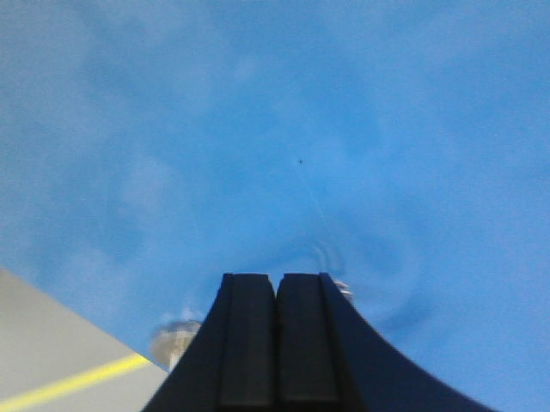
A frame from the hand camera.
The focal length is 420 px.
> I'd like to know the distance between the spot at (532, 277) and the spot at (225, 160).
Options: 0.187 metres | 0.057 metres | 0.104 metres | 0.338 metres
0.187 metres
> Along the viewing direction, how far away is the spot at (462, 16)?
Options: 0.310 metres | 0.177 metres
0.177 metres
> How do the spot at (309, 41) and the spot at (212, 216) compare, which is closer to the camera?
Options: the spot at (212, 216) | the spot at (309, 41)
the spot at (309, 41)
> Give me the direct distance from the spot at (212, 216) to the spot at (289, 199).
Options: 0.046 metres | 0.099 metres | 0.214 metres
0.046 metres
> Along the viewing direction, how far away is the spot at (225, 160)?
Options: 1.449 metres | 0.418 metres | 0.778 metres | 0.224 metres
0.224 metres
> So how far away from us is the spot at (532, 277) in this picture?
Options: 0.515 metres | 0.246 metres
0.246 metres
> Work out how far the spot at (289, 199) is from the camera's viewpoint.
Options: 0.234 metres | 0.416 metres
0.234 metres
